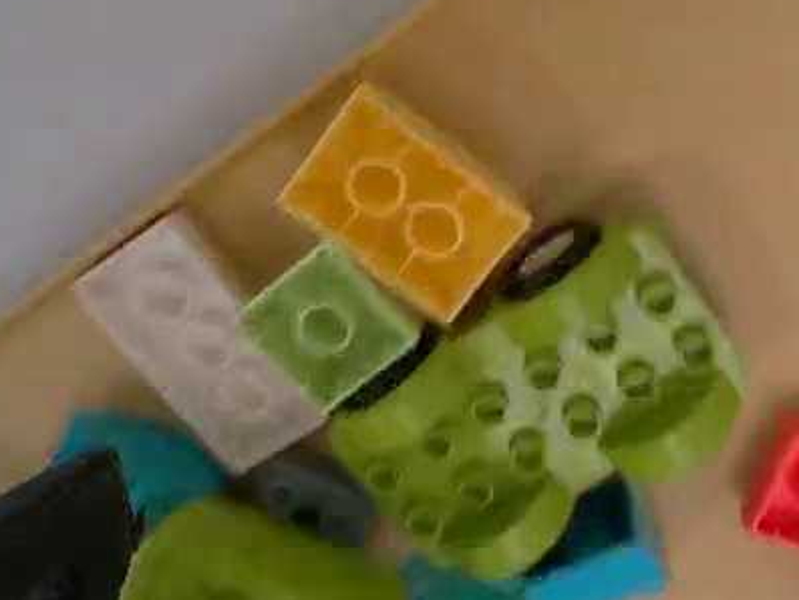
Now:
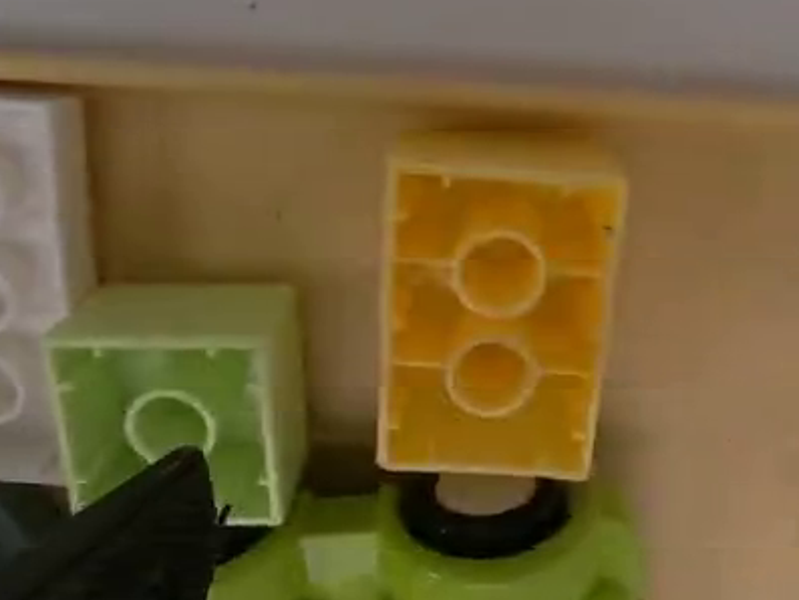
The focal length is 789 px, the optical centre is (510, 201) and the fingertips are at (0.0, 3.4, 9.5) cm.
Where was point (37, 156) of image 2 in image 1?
[185, 253]
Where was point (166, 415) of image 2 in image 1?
[321, 321]
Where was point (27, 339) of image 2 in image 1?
[250, 358]
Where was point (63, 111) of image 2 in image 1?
[178, 220]
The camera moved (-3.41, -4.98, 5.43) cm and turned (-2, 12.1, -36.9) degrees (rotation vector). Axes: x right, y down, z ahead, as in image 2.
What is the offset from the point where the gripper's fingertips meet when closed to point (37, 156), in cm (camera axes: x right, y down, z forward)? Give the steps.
Match in image 1: (185, 253)
Lens distortion: small
With the camera's turn undone = (185, 253) rotated by (2, -12.1, 36.9) degrees = (27, -55)
Disparity in y = -55 - 156 = -211 px
Pixels from centre = -55 - 201 = -256 px
Depth = (focal length * move down - pixels from centre * move ahead) / disparity = (789 * (-4.98) - (-256) * 5.43) / (-211) = (-3929.22 - (-1390.08)) / (-211) = -2539.14 / (-211) = 12.0 cm
Right of the camera = (x - centre x) * depth / focal length = (37 - 510) * 12.0 / 789 = -7.2 cm
Down from the camera = (y - centre y) * depth / focal length = (156 - 201) * 12.0 / 789 = -0.7 cm
Offset = (right, down, depth) - fingertips = (-7.2, -0.7, 12.0) - (0.0, 3.4, 9.5) = (-7.2, -4.1, 2.5) cm
Between the fingers? no
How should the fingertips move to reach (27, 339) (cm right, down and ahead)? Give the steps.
Match in image 1: (250, 358)
Lens distortion: small
With the camera's turn undone = (250, 358) rotated by (2, -12.1, 36.9) degrees = (21, 84)
Disparity in y = 84 - 339 = -255 px
Pixels from centre = 84 - 201 = -117 px
Depth = (focal length * move down - pixels from centre * move ahead) / disparity = (789 * (-4.98) - (-117) * 5.43) / (-255) = (-3929.22 - (-635.31)) / (-255) = -3293.91 / (-255) = 12.9 cm
Right of the camera = (x - centre x) * depth / focal length = (27 - 510) * 12.9 / 789 = -7.9 cm
Down from the camera = (y - centre y) * depth / focal length = (339 - 201) * 12.9 / 789 = 2.3 cm
Offset = (right, down, depth) - fingertips = (-7.9, 2.3, 12.9) - (0.0, 3.4, 9.5) = (-7.9, -1.1, 3.4) cm
Between the fingers? no
